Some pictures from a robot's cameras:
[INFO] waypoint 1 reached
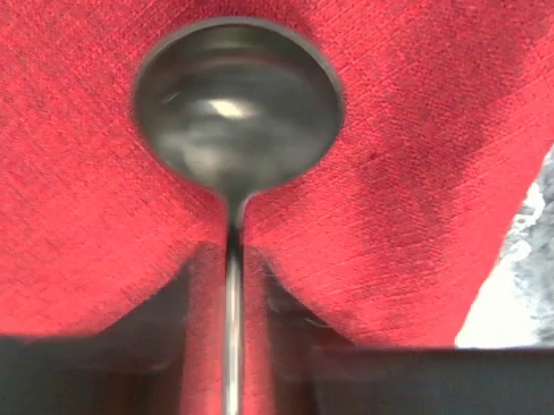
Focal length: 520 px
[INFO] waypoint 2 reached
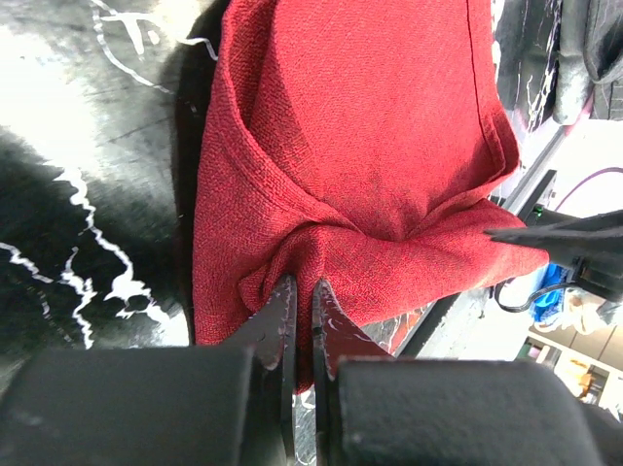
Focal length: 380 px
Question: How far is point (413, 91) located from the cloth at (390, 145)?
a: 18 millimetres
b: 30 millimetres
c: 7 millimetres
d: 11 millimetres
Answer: b: 30 millimetres

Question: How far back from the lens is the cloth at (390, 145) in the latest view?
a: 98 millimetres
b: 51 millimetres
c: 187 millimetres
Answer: c: 187 millimetres

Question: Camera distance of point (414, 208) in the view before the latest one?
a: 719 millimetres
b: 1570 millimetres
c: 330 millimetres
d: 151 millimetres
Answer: d: 151 millimetres

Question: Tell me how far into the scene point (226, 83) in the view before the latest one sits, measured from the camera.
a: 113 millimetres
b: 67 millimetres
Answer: a: 113 millimetres

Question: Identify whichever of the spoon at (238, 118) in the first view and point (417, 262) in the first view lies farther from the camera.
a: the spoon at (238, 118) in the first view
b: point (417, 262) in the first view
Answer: b: point (417, 262) in the first view

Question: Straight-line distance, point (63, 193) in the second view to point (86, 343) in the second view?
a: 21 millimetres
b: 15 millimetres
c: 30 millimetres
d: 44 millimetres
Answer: d: 44 millimetres

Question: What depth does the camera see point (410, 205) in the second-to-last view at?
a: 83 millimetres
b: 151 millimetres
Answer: b: 151 millimetres

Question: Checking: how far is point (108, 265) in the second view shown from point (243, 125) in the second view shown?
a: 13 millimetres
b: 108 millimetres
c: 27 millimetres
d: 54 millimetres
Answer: d: 54 millimetres

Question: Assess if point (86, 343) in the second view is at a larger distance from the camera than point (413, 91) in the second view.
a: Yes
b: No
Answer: b: No

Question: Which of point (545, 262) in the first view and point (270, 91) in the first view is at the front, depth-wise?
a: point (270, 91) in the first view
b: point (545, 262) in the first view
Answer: a: point (270, 91) in the first view

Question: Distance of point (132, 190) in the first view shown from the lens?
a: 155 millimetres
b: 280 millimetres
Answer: a: 155 millimetres

